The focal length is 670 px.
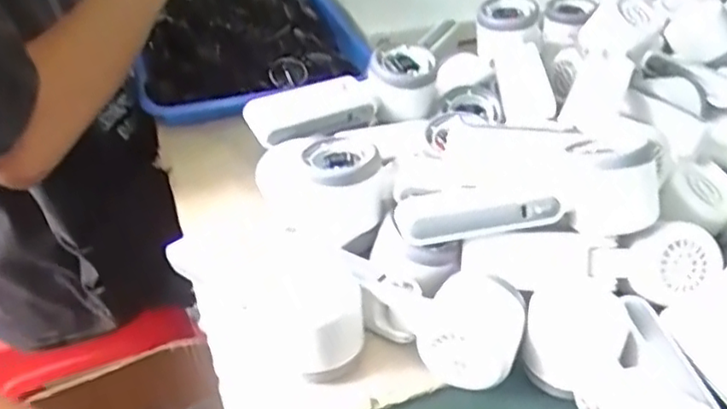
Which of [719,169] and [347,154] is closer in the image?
[347,154]

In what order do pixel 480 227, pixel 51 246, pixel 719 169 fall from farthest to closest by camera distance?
pixel 51 246 > pixel 719 169 > pixel 480 227

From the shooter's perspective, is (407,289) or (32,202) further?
(32,202)

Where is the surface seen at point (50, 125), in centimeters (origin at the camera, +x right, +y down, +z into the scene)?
(-23.1, -5.8, 49.1)

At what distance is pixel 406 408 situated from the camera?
0.415 m

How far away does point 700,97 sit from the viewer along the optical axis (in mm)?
613

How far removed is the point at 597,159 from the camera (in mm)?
424

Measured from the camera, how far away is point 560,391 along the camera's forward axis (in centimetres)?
40.4

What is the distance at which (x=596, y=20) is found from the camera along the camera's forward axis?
1.991ft

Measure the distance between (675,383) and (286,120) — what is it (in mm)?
332

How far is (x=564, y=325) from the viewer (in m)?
0.417

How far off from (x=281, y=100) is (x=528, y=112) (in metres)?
0.215

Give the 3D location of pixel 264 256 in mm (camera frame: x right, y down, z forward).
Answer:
(-81, 43, 548)

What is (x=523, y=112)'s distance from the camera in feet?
1.914

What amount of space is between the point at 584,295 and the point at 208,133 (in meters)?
0.415

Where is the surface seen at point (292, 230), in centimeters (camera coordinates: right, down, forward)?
(-5.8, 2.1, 54.5)

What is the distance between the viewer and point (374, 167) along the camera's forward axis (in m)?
0.453

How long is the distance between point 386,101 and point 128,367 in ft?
1.657

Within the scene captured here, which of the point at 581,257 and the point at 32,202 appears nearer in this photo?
the point at 581,257

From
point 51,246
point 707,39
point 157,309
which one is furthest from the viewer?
point 157,309

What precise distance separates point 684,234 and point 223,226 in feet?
1.141

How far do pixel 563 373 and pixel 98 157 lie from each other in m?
0.442

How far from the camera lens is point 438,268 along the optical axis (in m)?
0.454
